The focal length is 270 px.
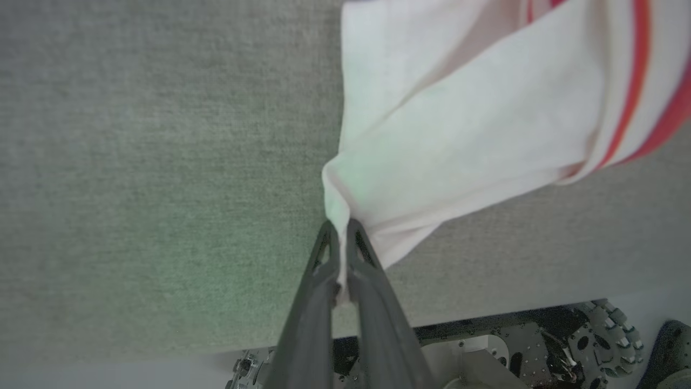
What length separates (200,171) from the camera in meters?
0.097

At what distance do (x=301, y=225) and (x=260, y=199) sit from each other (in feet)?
0.066

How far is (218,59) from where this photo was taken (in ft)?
0.276

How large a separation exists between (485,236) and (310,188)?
0.295ft

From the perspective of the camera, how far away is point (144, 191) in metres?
0.097

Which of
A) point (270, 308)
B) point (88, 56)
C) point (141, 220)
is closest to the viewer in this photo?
point (88, 56)

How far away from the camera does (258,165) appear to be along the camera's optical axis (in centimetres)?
10.0

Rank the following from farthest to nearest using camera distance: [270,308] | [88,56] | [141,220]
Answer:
[270,308], [141,220], [88,56]

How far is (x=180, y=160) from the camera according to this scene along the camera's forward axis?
0.094 metres

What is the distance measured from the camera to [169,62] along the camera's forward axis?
0.272 ft

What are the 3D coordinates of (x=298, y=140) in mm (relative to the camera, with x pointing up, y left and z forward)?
(18, 17, 99)

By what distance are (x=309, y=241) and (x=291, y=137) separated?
46 mm

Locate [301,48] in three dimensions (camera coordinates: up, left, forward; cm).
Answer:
(4.6, 1.4, 8.7)

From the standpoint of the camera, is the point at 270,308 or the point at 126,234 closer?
the point at 126,234

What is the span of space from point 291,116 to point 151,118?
0.047 m

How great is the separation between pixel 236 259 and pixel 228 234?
1.2 cm

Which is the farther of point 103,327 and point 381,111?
point 103,327

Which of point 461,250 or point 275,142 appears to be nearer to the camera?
point 275,142

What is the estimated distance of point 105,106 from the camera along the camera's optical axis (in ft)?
0.278

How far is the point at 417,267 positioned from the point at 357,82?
0.301 feet

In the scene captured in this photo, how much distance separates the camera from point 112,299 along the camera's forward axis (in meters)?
0.110

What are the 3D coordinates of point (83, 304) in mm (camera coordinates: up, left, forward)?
(-50, 112, 109)

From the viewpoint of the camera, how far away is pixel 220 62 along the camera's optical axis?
8.4cm
